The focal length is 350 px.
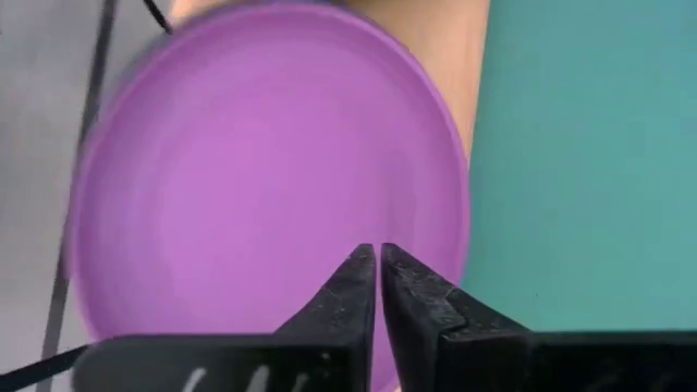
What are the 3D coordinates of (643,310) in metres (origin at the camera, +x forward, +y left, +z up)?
(0.189, -0.158, -0.060)

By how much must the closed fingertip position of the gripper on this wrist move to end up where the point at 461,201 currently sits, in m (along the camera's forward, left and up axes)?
(0.062, -0.043, 0.018)

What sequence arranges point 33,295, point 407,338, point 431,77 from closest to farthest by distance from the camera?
point 407,338 < point 431,77 < point 33,295

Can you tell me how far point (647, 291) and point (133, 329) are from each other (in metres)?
0.279

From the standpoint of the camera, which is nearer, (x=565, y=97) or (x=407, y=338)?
(x=407, y=338)

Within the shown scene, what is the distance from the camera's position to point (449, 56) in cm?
17.9

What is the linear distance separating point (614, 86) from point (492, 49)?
0.235ft

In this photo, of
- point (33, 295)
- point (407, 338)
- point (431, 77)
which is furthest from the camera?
point (33, 295)

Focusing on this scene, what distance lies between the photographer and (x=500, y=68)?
0.710 ft

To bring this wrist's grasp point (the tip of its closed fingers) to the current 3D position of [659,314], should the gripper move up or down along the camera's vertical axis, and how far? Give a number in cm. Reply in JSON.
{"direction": "down", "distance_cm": 4.3}

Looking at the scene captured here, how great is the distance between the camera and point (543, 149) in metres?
0.207

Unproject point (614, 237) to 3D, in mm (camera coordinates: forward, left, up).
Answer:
(195, -147, -22)

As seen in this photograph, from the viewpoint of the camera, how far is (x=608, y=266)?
0.194 metres

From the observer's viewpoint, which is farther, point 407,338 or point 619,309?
point 619,309

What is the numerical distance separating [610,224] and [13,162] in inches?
18.46

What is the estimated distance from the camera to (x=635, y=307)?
19.0 cm

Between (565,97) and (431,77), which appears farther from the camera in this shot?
(565,97)

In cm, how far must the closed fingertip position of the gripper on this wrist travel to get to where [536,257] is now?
13.6

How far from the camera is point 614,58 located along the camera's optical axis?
0.202 metres

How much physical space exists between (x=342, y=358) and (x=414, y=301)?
0.131 ft

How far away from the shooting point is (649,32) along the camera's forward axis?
7.81 inches

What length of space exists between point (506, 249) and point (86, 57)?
1.226ft

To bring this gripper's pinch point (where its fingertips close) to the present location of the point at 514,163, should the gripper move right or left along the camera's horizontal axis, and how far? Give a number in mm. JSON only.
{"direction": "right", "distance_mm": 87}

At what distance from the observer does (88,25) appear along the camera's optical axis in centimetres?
30.9

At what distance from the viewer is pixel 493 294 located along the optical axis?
20.7cm

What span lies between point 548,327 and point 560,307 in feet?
0.043

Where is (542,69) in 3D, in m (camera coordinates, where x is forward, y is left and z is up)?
(0.210, -0.115, 0.078)
